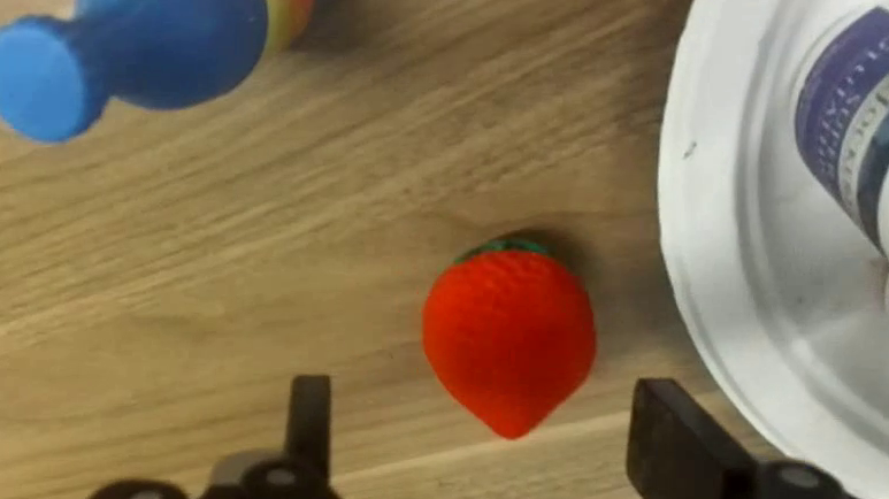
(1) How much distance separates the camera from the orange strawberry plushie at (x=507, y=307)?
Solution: Approximately 18.4 centimeters.
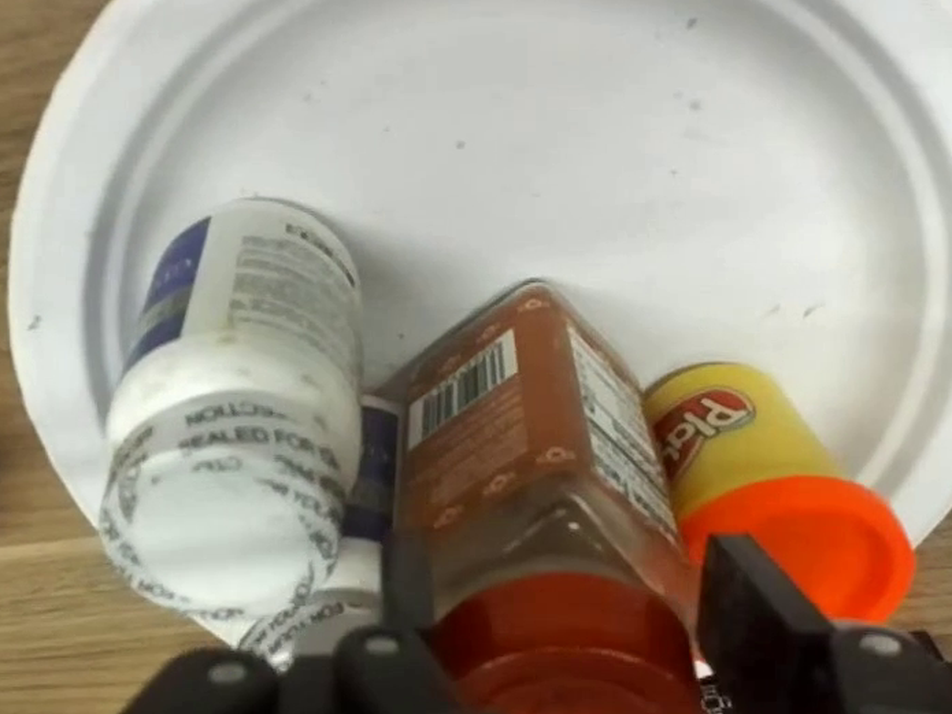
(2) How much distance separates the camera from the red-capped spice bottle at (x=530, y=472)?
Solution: Approximately 17.5 centimeters.
